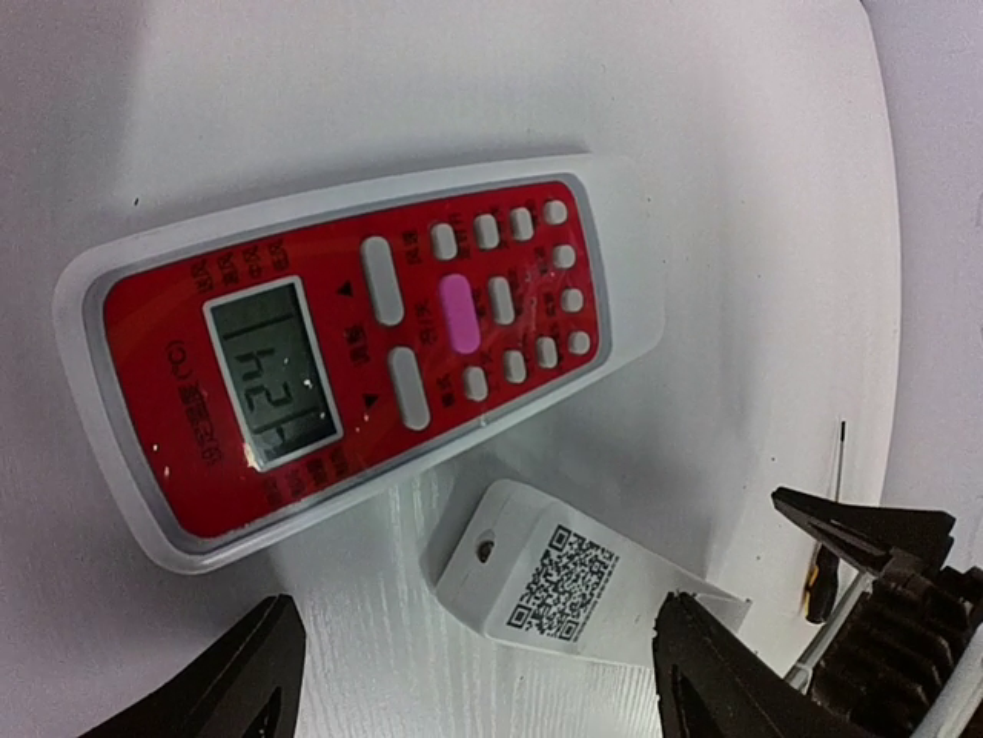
Down or up in the picture: which way must the slim remote at [553, 577] go to end up at the wide remote at [354, 354]?
up

In terms of the image's left and right, which way does the wide remote at [354, 354] go to reach the slim remote at [553, 577]?
right

